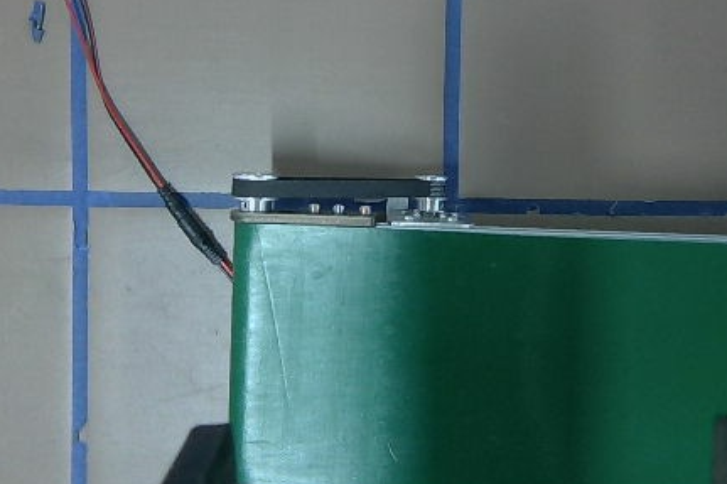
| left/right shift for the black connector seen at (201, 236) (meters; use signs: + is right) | -0.147 |
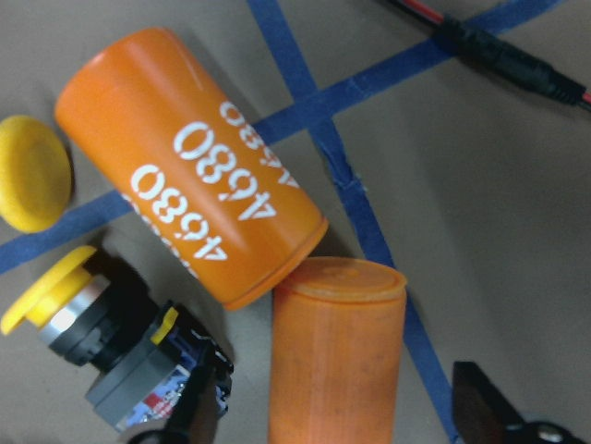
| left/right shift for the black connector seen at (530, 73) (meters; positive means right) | 0.073 |
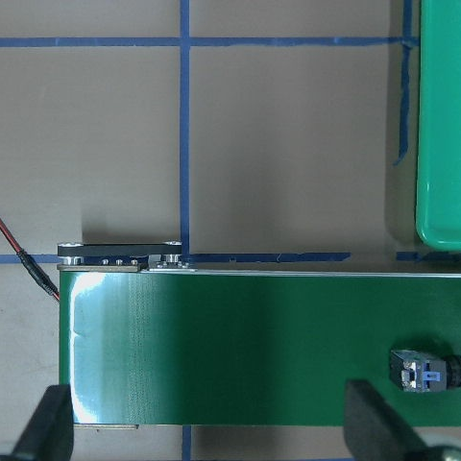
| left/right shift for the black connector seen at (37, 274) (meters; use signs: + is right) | -0.162 |
